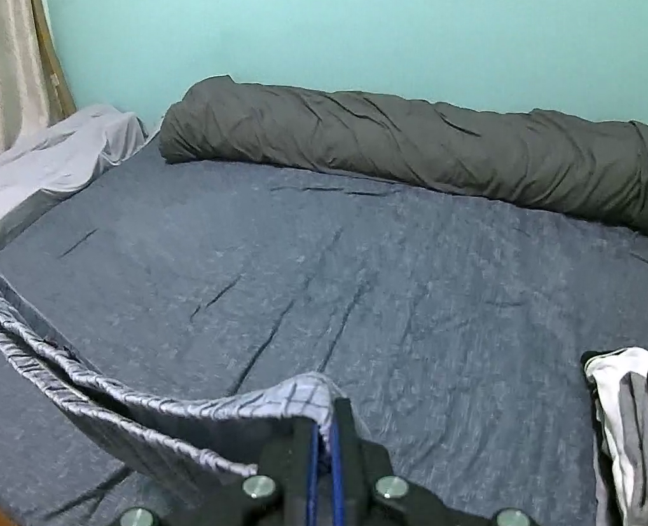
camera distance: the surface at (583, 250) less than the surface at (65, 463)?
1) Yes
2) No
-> 2)
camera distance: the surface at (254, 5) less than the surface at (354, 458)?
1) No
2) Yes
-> 1)
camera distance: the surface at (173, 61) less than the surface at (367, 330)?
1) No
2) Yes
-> 1)
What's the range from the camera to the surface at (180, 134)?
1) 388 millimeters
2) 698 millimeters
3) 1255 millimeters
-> 3)
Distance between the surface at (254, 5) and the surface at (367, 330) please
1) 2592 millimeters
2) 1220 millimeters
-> 2)
